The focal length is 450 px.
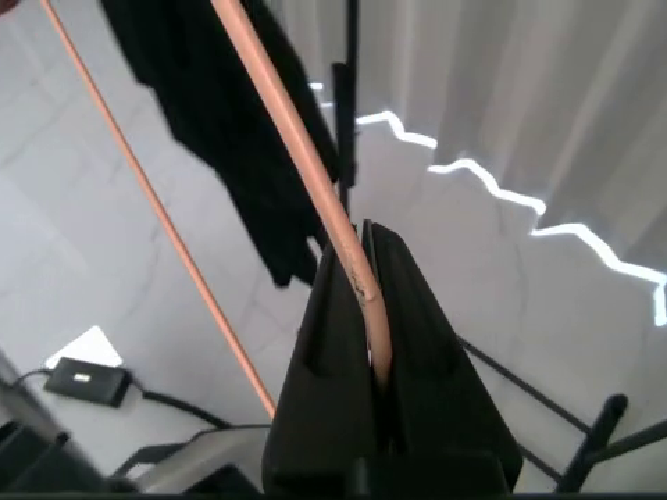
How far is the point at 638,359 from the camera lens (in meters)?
1.184

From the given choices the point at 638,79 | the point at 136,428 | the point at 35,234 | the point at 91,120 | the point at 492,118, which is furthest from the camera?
the point at 91,120

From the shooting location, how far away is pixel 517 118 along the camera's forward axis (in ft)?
4.083

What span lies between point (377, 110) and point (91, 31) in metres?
1.554

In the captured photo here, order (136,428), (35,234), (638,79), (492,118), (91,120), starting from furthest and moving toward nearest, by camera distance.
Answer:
(91,120) → (35,234) → (492,118) → (136,428) → (638,79)

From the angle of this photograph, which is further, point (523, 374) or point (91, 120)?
point (91, 120)

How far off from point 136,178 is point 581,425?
159.8 centimetres

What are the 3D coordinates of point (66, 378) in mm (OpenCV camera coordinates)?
(-719, 345, 1181)

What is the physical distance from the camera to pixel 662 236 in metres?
1.161

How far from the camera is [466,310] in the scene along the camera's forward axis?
1296mm

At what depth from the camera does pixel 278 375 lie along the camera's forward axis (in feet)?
4.025

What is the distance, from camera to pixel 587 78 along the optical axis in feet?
3.423

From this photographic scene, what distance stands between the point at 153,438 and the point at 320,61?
1.344 m

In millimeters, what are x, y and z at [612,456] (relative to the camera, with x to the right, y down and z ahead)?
(576, 427, 934)

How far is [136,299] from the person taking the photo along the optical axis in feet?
4.467

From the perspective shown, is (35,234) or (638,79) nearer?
(638,79)

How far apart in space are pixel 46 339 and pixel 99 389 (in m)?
0.283

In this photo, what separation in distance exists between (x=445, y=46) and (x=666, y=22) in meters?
0.513

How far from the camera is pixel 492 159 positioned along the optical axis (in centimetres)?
140.9

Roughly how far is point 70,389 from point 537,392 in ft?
3.988

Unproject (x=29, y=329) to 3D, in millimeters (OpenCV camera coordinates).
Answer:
(-900, 237, 1300)

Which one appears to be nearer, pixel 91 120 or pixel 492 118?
pixel 492 118

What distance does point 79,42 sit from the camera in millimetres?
2107
